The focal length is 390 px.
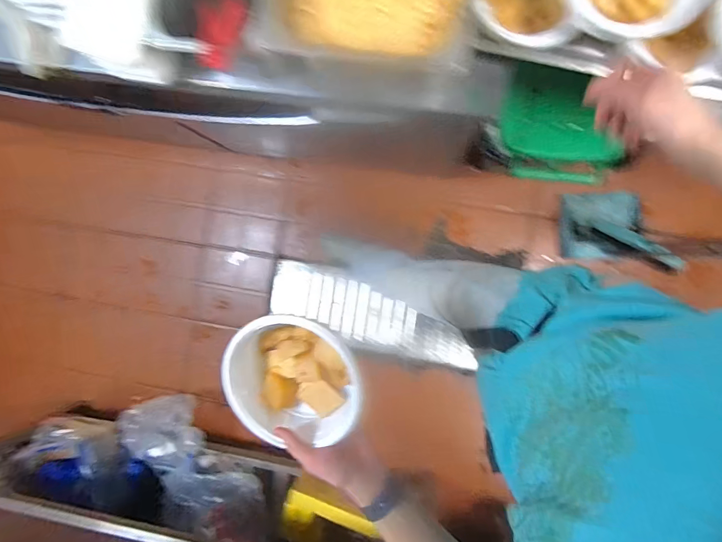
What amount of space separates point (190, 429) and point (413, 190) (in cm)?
126.1

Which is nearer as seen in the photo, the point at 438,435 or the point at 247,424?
the point at 247,424

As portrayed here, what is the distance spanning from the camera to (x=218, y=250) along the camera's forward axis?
5.098 ft

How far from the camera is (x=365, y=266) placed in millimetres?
1472

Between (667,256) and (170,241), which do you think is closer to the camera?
(667,256)

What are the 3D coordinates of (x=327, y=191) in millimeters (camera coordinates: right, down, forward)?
(-139, -328, 1610)

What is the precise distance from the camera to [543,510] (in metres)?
0.287

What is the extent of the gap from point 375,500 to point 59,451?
147.1cm

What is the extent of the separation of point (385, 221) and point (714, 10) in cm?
124.0

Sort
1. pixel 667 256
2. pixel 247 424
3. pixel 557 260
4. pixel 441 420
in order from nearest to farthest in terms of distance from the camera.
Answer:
pixel 247 424 < pixel 667 256 < pixel 557 260 < pixel 441 420

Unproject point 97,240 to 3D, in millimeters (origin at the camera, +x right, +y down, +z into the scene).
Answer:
(-1109, -127, 1635)

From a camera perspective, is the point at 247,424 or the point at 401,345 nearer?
the point at 247,424

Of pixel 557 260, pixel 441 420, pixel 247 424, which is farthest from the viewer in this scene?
pixel 441 420

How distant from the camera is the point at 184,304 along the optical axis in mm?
1628

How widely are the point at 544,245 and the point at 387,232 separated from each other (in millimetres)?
626

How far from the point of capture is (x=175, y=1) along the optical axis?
54.9 centimetres

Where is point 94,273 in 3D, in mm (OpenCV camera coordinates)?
(-1111, 11, 1619)

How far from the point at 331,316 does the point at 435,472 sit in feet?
2.358

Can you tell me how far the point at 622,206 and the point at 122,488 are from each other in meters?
1.975

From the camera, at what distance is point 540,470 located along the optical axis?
0.335m

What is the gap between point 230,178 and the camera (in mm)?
1566

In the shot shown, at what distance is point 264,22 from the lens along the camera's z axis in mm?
518

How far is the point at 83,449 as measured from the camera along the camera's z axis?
4.476 ft
